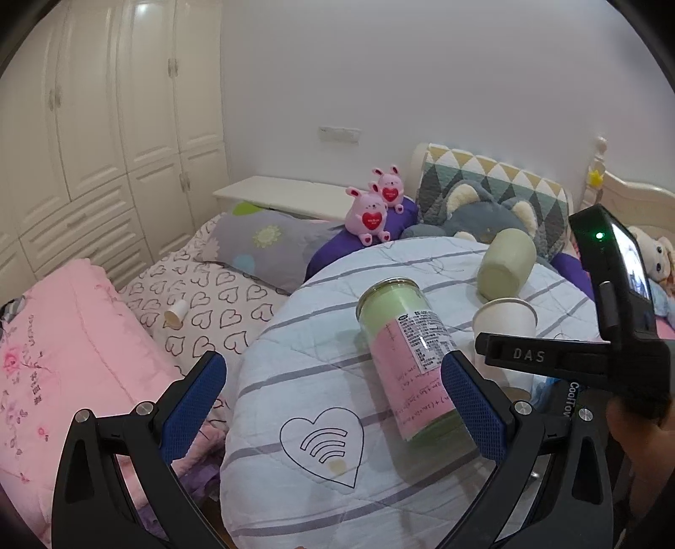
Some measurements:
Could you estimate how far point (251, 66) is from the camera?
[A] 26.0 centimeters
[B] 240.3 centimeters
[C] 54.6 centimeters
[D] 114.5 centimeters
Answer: D
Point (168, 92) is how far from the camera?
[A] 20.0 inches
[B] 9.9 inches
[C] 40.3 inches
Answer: C
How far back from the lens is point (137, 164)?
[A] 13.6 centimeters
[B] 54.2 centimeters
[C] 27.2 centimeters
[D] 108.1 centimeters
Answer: D
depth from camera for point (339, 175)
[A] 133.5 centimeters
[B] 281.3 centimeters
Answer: A
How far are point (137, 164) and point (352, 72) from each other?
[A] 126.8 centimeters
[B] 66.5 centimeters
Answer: A
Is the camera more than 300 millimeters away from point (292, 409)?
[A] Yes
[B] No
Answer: B
